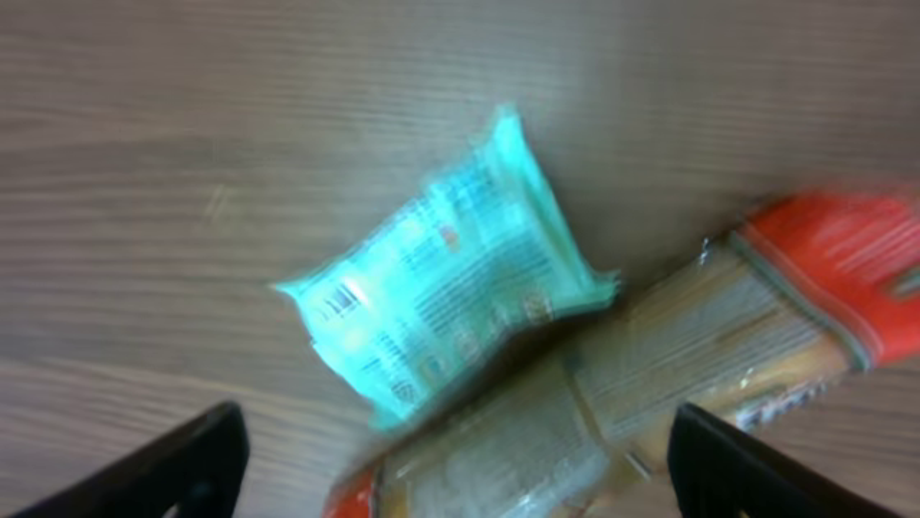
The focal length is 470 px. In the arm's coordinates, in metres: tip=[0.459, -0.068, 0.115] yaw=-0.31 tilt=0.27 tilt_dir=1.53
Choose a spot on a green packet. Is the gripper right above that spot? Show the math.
Green packet: at (467, 271)
Spot straight below the gripper: (474, 303)
Error right in the picture ≈ -0.003 m
Error up in the picture ≈ 0.014 m
Picture right, in the arm's axes = (cos(yaw), sin(yaw)) = (cos(-0.31), sin(-0.31)) = (0.952, -0.305)
Picture up, in the arm's axes = (-sin(yaw), cos(yaw)) = (0.305, 0.952)
Move = error right × picture right + error up × picture up = -0.003 × (0.952, -0.305) + 0.014 × (0.305, 0.952) = (0.001, 0.014) m
Target = tip + move = (0.459, -0.068) + (0.001, 0.014) = (0.460, -0.054) m
Length of the move = √(0.001² + 0.014²) = 0.014 m
Lined up (within 0.02 m)? 0.014 < 0.02, so yes
